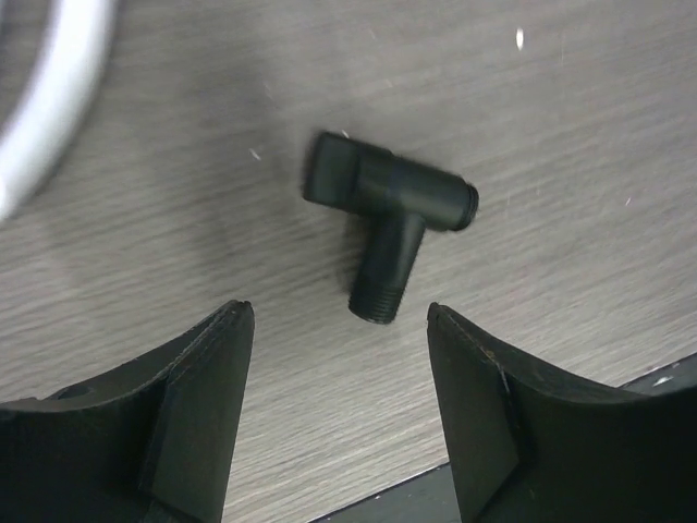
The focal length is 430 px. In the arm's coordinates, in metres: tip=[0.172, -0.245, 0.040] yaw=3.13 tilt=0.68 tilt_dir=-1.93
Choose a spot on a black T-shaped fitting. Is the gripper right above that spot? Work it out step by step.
Black T-shaped fitting: at (388, 211)
Spot straight below the gripper: (322, 291)
Error right in the image ≈ 0.020 m
Error up in the image ≈ 0.035 m
Image right, in the arm's axes = (cos(yaw), sin(yaw)) = (cos(3.13), sin(3.13)) = (-1.000, 0.012)
Image up, in the arm's axes = (-sin(yaw), cos(yaw)) = (-0.012, -1.000)
Move = error right × image right + error up × image up = 0.020 × (-1.000, 0.012) + 0.035 × (-0.012, -1.000) = (-0.020, -0.035) m
Target = tip + move = (0.172, -0.245) + (-0.020, -0.035) = (0.152, -0.280) m
Length of the move = √((-0.020)² + (-0.035)²) = 0.040 m
Lined up (within 0.02 m)? 0.040 ≥ 0.02, so no
